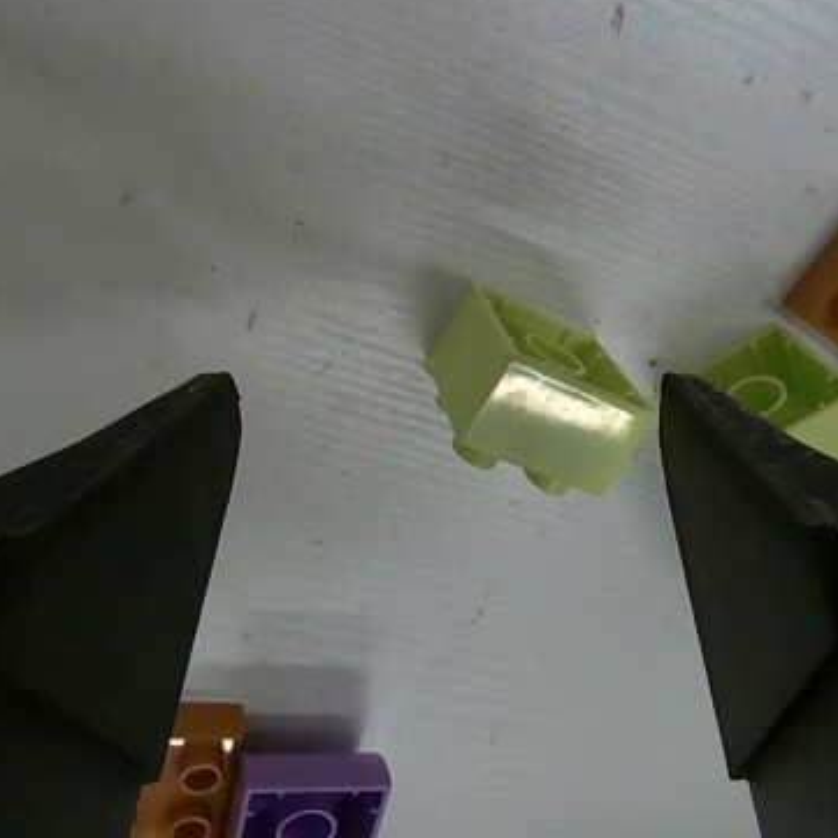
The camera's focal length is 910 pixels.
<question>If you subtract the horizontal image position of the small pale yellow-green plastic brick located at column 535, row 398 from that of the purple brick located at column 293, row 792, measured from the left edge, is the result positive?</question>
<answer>no</answer>
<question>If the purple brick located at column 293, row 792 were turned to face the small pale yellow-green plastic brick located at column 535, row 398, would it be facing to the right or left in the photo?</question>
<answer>right</answer>
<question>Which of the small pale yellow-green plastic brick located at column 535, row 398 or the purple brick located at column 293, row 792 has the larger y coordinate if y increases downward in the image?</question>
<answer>the purple brick</answer>
